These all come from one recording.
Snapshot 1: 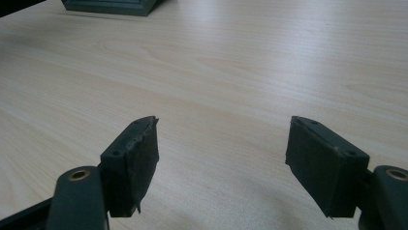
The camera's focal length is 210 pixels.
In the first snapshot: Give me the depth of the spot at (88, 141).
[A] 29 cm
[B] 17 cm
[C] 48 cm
B
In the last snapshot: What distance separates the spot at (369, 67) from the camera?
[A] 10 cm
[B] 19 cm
B
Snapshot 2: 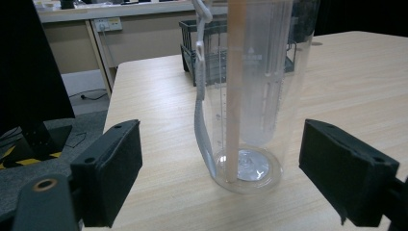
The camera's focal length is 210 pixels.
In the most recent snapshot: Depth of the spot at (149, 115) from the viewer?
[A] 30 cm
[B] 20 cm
A
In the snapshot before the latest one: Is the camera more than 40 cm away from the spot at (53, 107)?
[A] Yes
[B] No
B
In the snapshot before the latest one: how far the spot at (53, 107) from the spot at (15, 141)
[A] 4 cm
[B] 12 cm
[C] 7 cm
A
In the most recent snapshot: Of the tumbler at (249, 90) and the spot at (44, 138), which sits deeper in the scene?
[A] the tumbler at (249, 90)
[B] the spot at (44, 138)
B
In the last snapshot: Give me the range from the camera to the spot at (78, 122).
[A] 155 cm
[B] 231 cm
A
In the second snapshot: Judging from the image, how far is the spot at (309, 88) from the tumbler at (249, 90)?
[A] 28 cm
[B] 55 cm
A
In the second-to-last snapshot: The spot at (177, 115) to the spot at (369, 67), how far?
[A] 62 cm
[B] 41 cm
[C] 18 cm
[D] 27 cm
C
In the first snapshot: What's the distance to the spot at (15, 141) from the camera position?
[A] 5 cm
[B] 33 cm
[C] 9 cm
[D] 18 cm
D
